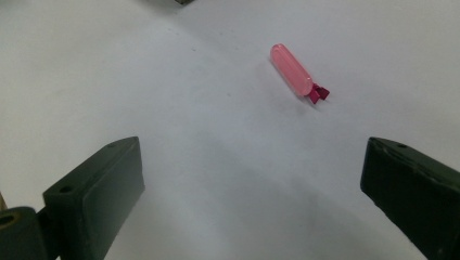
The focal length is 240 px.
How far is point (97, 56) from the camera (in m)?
0.20
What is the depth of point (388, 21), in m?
0.18
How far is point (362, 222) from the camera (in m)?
0.12
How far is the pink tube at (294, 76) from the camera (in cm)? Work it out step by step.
Real size: about 1.5 cm
Edge pixels: (288, 83), (304, 67)
Apparent size = sqrt((304 - 288)^2 + (83 - 67)^2) = 23 px
Distance from the camera = focal length * real size / apparent size = 240 * 1.5 / 23 = 15.7 cm
